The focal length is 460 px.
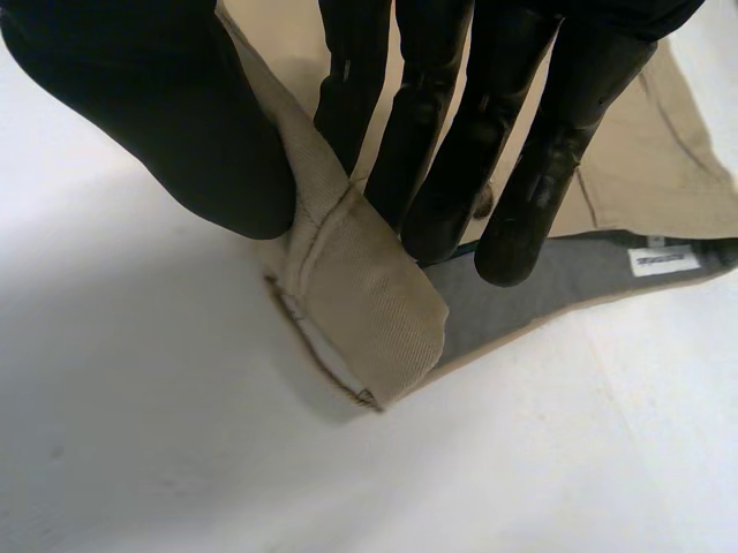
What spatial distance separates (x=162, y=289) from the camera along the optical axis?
145mm

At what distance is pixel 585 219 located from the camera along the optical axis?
0.873 ft

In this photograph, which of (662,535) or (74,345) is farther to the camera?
(662,535)

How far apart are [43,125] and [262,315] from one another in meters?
0.093

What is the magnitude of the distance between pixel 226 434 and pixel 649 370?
8.93 inches

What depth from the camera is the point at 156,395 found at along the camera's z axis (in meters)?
0.137

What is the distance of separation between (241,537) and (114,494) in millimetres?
38

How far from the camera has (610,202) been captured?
0.925ft

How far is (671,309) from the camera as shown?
279 mm

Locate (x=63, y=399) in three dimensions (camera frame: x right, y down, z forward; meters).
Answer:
(-0.085, 0.036, 0.127)

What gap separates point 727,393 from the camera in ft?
0.908

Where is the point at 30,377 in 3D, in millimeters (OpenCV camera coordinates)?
(-93, 29, 125)

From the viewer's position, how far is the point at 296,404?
15.4cm

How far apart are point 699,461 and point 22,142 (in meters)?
0.338

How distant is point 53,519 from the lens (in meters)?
0.120

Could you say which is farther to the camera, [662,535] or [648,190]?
[648,190]

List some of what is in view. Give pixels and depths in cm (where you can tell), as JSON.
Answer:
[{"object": "small label", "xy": [662, 263], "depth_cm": 29.1}, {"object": "waistband", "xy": [356, 300]}]

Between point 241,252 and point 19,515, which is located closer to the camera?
point 19,515
